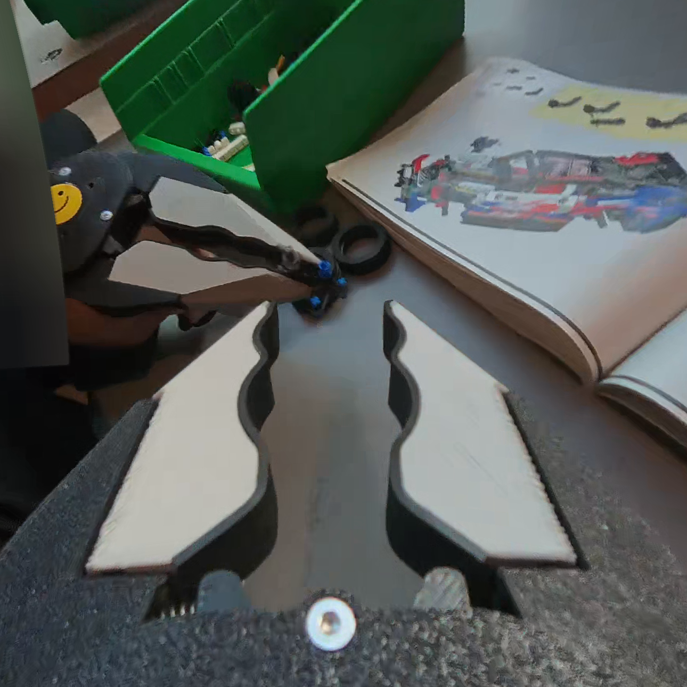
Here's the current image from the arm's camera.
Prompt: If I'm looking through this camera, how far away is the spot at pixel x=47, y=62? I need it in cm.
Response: 53.7

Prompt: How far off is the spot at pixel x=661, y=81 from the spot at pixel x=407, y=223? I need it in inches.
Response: 8.6

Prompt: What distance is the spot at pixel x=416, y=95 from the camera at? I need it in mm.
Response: 402

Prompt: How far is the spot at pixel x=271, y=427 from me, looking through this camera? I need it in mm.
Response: 275

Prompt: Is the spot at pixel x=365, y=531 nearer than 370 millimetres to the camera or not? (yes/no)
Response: yes

